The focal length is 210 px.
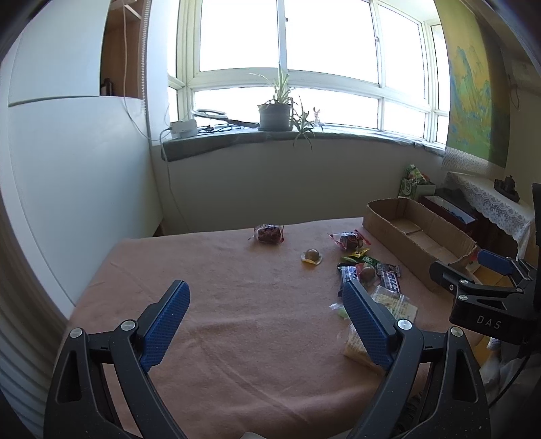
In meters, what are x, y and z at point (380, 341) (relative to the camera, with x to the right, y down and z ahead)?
(0.045, 0.046, 0.063)

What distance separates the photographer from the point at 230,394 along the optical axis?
171mm

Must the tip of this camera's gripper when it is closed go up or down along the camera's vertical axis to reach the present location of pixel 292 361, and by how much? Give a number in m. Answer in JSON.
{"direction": "down", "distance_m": 0.131}

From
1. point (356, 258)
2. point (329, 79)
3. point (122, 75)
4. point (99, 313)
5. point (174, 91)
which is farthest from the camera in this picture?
point (329, 79)

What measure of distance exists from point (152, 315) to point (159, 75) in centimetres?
101.9

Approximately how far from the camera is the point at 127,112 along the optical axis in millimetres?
491

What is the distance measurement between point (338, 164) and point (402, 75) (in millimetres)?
1586

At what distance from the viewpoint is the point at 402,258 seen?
0.345 meters

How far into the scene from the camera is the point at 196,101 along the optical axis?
1263 mm

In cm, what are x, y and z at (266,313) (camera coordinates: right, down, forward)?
(0.0, 12.9, 28.1)

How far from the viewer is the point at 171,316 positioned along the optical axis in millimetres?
85

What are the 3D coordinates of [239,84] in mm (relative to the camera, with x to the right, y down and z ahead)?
(-194, -992, 1230)

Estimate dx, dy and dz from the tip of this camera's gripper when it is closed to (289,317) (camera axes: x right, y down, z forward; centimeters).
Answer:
(3.2, 9.7, 14.2)

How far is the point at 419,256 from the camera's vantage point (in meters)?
0.293

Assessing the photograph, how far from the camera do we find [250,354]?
220mm

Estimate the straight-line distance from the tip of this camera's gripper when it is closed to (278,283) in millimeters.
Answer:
216

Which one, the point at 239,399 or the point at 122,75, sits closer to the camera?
the point at 239,399

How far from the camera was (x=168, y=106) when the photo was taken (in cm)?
82.4

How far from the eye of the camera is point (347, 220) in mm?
509

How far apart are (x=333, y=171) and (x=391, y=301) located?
71.9 centimetres

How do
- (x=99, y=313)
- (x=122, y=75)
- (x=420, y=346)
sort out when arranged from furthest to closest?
(x=122, y=75), (x=99, y=313), (x=420, y=346)

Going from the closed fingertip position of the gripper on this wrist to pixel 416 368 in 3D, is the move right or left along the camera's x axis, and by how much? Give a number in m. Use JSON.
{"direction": "right", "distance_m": 0.050}

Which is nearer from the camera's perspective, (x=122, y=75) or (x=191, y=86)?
(x=122, y=75)

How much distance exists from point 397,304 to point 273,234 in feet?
0.894

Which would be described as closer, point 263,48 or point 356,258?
point 356,258

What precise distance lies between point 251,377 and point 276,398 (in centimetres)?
4.1

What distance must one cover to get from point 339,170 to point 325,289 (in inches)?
26.70
